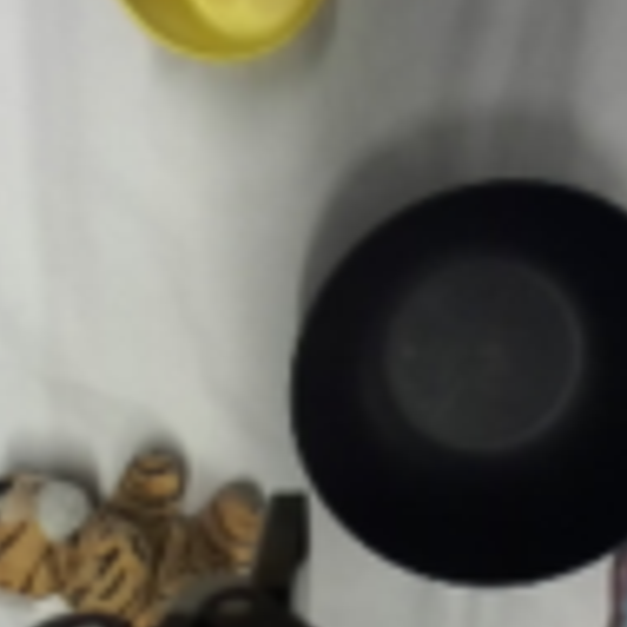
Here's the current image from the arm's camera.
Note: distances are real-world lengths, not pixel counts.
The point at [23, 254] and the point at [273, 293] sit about 11.7cm from each other.
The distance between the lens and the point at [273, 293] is 38.6cm.
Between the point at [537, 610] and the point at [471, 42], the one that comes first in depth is the point at [471, 42].
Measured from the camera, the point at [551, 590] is 40.8cm away.
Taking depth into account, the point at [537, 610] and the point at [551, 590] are 1.4cm apart.
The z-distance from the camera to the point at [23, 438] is 41.1cm.
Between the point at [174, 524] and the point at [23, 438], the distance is 9.1cm.
